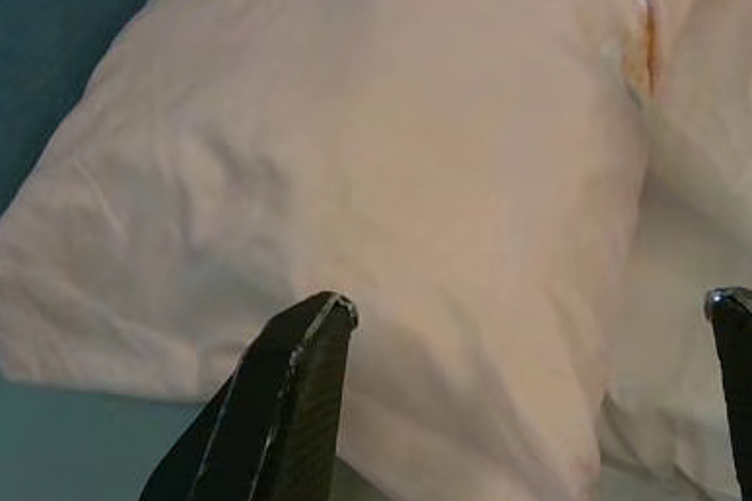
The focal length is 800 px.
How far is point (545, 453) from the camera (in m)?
0.383
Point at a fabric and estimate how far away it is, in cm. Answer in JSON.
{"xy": [374, 94], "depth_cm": 42.0}
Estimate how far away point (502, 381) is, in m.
0.382
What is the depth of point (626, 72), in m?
0.462
